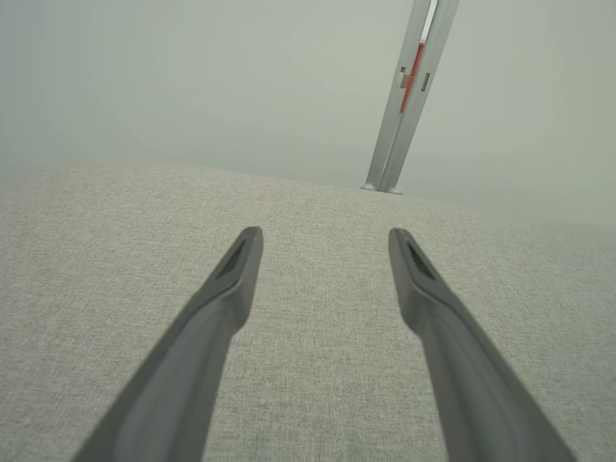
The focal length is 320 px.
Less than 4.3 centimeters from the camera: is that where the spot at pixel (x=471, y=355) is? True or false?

false

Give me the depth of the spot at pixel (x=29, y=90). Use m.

0.629 meters

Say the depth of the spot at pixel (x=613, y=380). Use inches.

8.6 inches

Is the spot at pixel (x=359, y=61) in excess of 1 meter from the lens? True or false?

false

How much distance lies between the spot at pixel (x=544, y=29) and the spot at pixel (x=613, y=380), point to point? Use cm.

63.1 centimeters

